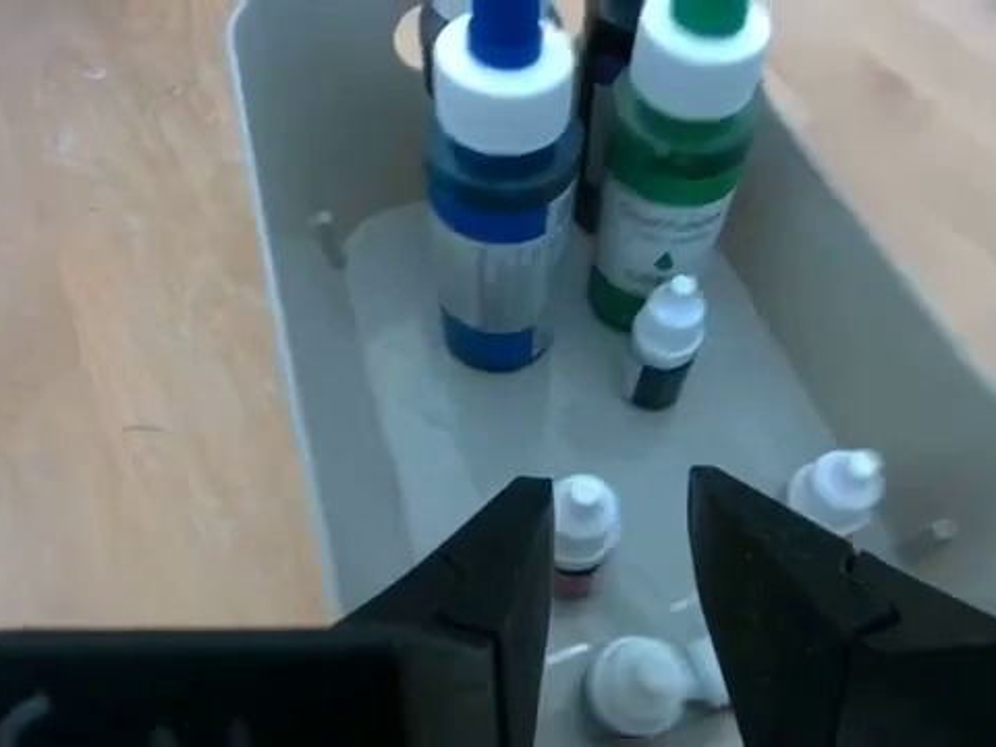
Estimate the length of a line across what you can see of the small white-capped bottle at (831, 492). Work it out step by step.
True span ≈ 2.1 cm
Endpoints: (789, 492), (882, 492)
Span in the image = 882 - 789 = 93 px
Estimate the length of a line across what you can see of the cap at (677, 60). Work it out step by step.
True span ≈ 2.8 cm
Endpoints: (631, 60), (764, 60)
Span in the image = 764 - 631 = 133 px
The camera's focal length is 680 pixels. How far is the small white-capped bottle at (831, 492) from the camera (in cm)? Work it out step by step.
Distance from the camera = focal length × true span / span in the image = 680 × 2.1 / 93 = 15.4 cm
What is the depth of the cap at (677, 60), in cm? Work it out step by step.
Distance from the camera = focal length × true span / span in the image = 680 × 2.8 / 133 = 14.3 cm
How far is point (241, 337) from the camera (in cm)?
20.9
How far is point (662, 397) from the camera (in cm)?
19.3
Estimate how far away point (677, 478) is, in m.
0.189
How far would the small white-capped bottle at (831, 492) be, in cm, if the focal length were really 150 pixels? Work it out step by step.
Distance from the camera = focal length × true span / span in the image = 150 × 2.1 / 93 = 3.4 cm
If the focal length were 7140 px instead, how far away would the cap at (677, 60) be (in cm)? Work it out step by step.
Distance from the camera = focal length × true span / span in the image = 7140 × 2.8 / 133 = 150.3 cm
